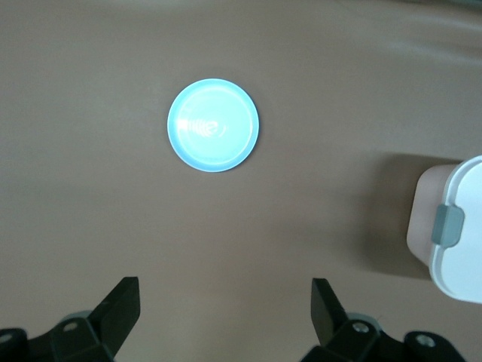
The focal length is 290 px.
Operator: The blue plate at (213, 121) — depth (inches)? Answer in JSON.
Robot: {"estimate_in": 23.6}
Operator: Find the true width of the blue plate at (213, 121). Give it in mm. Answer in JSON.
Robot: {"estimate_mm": 185}
